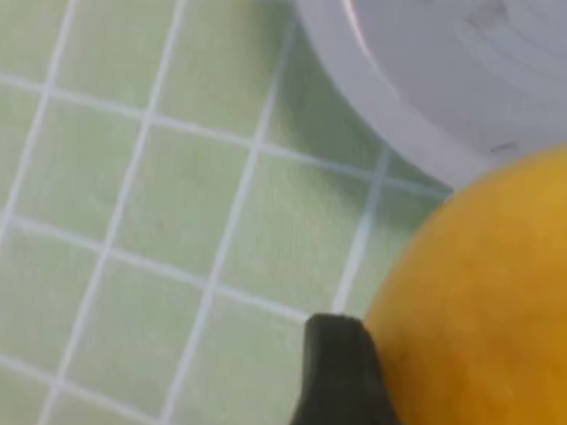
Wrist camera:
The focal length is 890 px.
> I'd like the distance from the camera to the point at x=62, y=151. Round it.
Looks like 0.30 m.
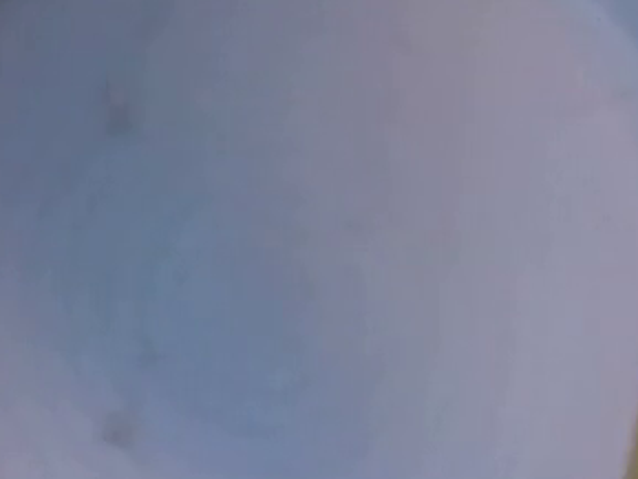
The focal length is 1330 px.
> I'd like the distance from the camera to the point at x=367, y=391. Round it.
Looks like 0.26 m.
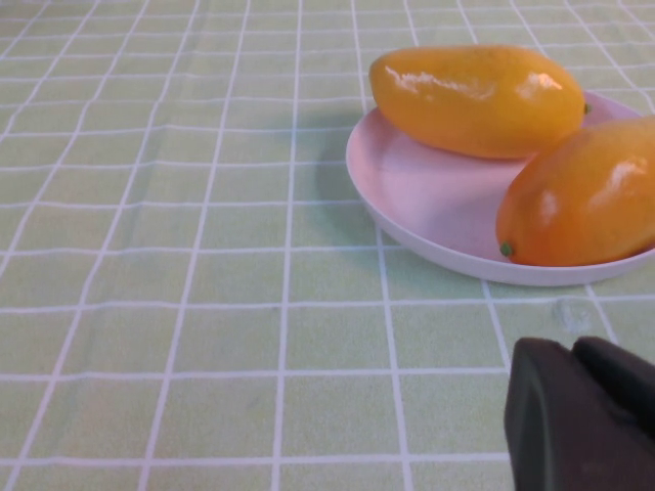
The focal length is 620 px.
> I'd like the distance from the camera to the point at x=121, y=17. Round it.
Looks like 0.57 m.
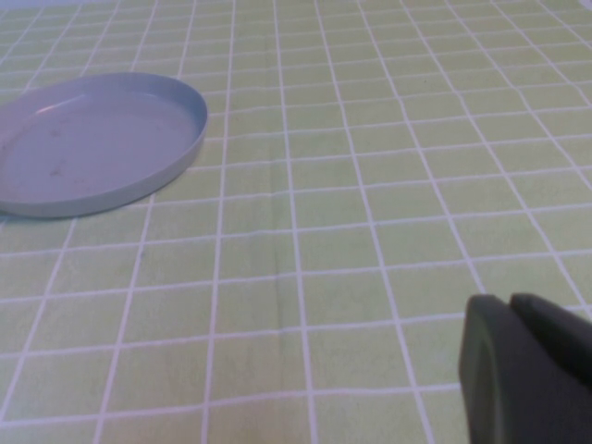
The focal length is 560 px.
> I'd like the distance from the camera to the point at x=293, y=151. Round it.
Looks like 0.44 m.
